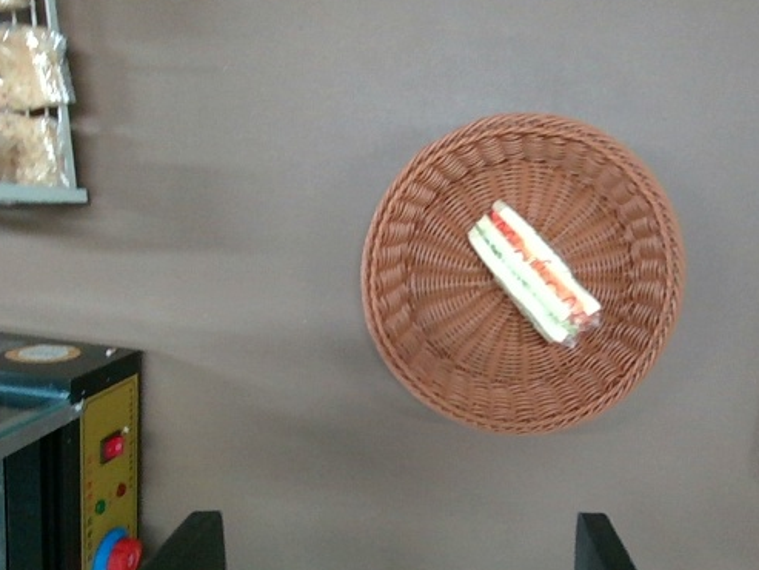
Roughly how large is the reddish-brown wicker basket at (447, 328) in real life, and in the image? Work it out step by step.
Physical size ≈ 29.1 cm
Edges: (362, 273), (684, 273)
Size in the image = 684 − 362 = 322 px
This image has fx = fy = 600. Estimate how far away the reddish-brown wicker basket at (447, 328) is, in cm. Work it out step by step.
Depth = focal length × physical size ÷ size in the image = 600 × 29.1 ÷ 322 = 54.2 cm
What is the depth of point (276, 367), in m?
0.627
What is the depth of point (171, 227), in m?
0.602
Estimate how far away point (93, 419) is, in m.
0.543
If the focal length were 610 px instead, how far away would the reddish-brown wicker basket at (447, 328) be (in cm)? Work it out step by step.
Depth = focal length × physical size ÷ size in the image = 610 × 29.1 ÷ 322 = 55.1 cm
